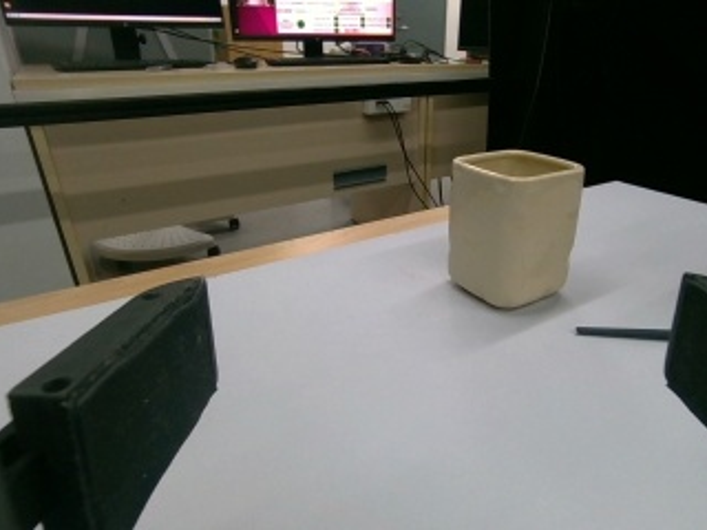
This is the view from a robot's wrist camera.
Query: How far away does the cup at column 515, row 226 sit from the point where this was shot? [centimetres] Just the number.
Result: 33.3
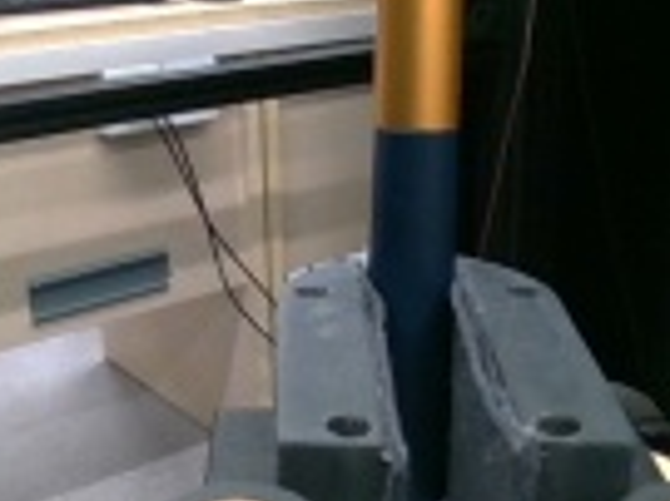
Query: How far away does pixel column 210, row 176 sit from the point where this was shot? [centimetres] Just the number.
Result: 153.6
